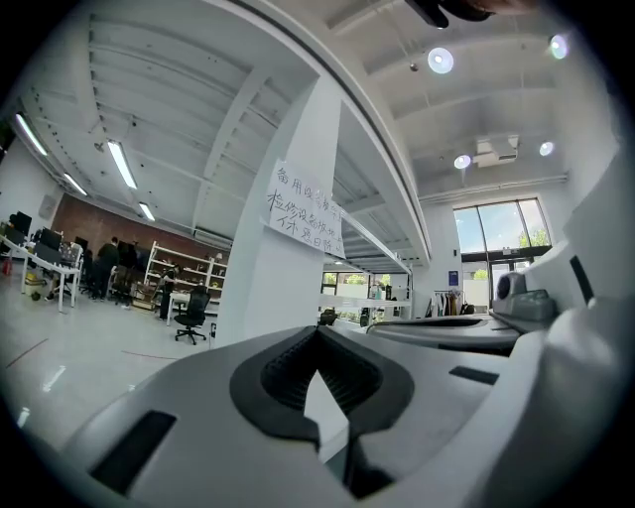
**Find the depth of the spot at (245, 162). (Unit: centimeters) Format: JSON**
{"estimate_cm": 155}

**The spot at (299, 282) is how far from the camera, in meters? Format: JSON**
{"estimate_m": 0.37}

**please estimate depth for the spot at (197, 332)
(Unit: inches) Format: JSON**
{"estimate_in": 98}

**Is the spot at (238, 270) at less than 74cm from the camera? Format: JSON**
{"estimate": true}

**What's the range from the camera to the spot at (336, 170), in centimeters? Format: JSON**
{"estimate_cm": 161}

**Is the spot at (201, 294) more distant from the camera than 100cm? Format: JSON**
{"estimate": true}

